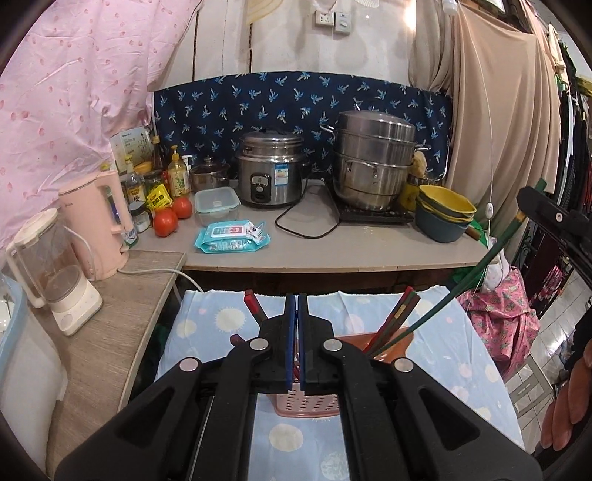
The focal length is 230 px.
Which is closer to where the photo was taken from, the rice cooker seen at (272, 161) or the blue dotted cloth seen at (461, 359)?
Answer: Looking at the rice cooker seen at (272, 161) and the blue dotted cloth seen at (461, 359), the camera sits closer to the blue dotted cloth.
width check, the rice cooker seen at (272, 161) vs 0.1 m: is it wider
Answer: yep
